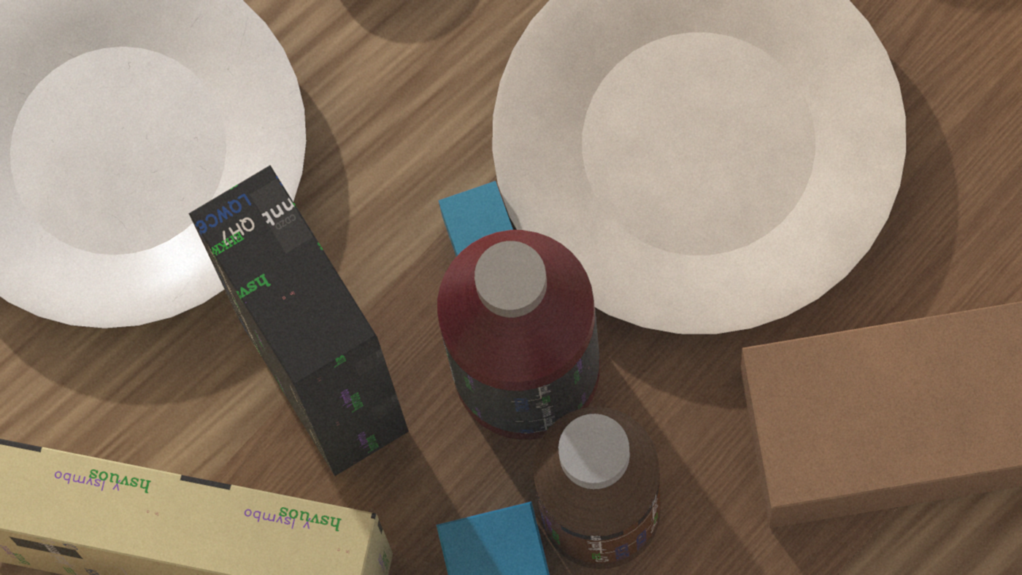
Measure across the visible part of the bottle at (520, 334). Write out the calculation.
Actual size ≈ 6.6 cm
Edge pixels: (446, 347), (595, 322)
Size in the image = √((595 − 446)² + (347 − 322)²) = 151 px
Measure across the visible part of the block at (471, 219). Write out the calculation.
Actual size ≈ 2.9 cm
Edge pixels: (446, 228), (504, 208)
Size in the image = √((504 − 446)² + (228 − 208)²) = 61 px
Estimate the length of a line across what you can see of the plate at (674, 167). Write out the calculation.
Actual size ≈ 18.9 cm
Edge pixels: (495, 167), (902, 167)
Size in the image = 902 − 495 = 407 px
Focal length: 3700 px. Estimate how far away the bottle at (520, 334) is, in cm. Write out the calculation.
Depth = focal length × actual size / size in the image = 3700 × 6.6 / 151 = 161.7 cm
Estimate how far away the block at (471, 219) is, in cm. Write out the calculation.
Depth = focal length × actual size / size in the image = 3700 × 2.9 / 61 = 175.9 cm
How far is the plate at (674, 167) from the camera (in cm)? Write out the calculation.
Depth = focal length × actual size / size in the image = 3700 × 18.9 / 407 = 171.8 cm
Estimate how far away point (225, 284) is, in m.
1.617
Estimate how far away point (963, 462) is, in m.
1.652
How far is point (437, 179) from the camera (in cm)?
174.8
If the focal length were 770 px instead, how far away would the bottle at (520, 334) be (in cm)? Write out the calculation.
Depth = focal length × actual size / size in the image = 770 × 6.6 / 151 = 33.7 cm
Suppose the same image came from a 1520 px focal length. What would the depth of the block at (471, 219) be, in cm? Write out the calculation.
Depth = focal length × actual size / size in the image = 1520 × 2.9 / 61 = 72.3 cm
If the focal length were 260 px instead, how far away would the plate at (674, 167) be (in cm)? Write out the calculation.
Depth = focal length × actual size / size in the image = 260 × 18.9 / 407 = 12.1 cm
